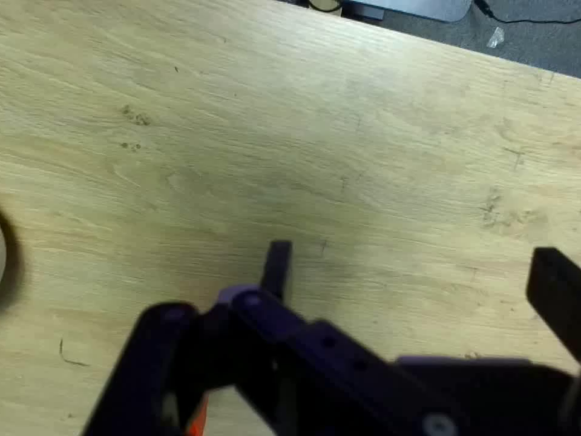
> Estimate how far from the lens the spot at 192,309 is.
4.4 in
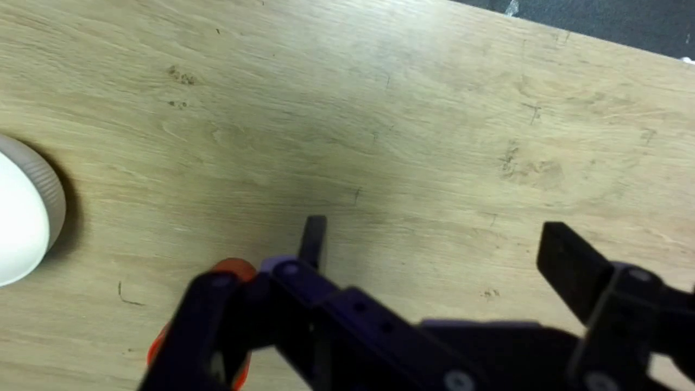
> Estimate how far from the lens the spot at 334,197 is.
16.7 in
